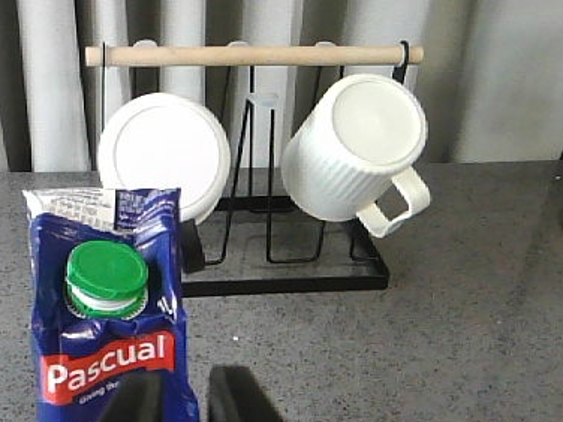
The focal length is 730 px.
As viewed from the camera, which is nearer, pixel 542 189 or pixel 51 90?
pixel 51 90

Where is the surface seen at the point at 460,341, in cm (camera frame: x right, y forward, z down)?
(12.9, 55.0, 9.5)

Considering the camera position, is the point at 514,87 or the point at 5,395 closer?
the point at 5,395

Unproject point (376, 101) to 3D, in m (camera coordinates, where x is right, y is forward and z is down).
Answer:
(0.063, 0.509, -0.074)

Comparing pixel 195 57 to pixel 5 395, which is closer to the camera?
pixel 5 395

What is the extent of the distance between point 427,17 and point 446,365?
33.0cm

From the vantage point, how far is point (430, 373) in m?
0.516

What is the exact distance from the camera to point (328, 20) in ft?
2.366

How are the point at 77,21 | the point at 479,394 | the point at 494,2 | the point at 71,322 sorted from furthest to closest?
the point at 494,2, the point at 77,21, the point at 479,394, the point at 71,322

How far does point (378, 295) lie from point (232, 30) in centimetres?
28.5

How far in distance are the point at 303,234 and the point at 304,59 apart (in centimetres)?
16.6

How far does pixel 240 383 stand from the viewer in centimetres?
10.4

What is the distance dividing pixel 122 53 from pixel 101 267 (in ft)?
0.917

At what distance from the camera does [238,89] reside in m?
0.706

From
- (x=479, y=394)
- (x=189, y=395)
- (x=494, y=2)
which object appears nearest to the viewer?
(x=189, y=395)

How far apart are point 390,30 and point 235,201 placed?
8.34 inches

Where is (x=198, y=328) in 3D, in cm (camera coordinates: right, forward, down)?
(-6.0, 52.9, 8.6)

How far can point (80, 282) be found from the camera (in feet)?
0.844

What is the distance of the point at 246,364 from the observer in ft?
1.648

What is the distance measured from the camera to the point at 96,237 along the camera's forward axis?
0.284 meters

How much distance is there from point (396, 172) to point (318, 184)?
5.9 centimetres

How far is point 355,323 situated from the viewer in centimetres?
55.1

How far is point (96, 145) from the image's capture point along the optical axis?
0.704 m
